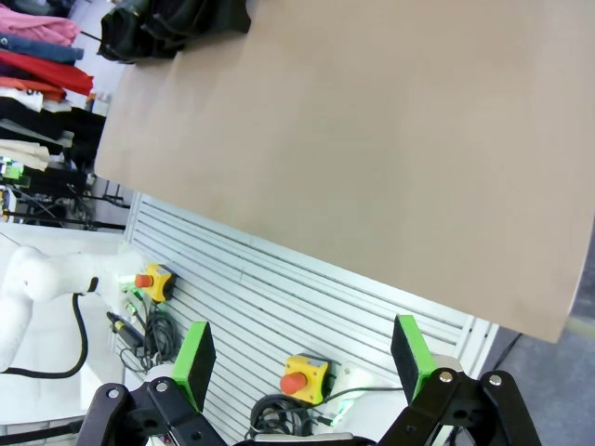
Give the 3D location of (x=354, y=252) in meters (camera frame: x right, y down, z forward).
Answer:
(0.082, 0.032, 0.476)

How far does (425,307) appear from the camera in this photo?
544 millimetres

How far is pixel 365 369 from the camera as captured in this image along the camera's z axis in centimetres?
58.5

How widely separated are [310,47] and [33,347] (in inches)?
81.98

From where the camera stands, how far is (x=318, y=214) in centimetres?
51.1

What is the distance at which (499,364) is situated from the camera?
1.063 metres

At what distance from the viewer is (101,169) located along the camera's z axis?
0.894 m

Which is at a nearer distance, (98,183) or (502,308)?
(502,308)

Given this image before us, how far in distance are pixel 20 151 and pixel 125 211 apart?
3.418 ft

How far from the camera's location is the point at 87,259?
2.601ft

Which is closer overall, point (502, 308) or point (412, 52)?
point (502, 308)

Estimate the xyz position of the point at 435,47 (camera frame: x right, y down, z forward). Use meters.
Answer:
(0.208, -0.274, 0.427)

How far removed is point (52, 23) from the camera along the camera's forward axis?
134.9 cm

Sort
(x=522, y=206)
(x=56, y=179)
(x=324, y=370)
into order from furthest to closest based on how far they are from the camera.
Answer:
(x=56, y=179) > (x=324, y=370) > (x=522, y=206)

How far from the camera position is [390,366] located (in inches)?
22.09

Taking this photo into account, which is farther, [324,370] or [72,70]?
[72,70]

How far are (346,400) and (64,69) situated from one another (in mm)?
2076

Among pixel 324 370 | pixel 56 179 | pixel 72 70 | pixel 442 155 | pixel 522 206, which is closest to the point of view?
pixel 522 206

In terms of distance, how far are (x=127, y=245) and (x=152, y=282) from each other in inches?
10.10

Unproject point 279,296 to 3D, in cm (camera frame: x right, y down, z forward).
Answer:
(-3.8, 14.0, 69.7)

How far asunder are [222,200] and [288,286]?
0.730 feet

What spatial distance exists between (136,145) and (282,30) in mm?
478

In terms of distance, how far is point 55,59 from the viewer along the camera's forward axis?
136.3 centimetres
